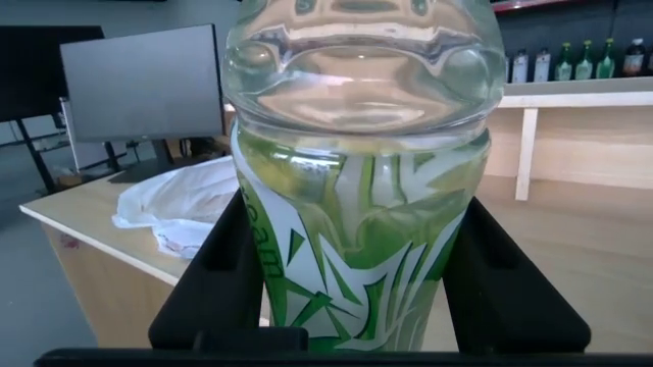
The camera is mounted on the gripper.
The spot at pixel [524, 61] vs the spot at pixel [215, 107]: is the first one farther from the camera? Yes or no? Yes
Tell me the distance between the spot at pixel [601, 207] and the spot at pixel [215, 107]. 83.2 centimeters
Which is closer to where the photo was taken from, the spot at pixel [597, 68] or the spot at pixel [603, 243]? The spot at pixel [603, 243]
How far is the spot at pixel [524, 61] from the spot at pixel [597, 68]? 31.9 centimeters
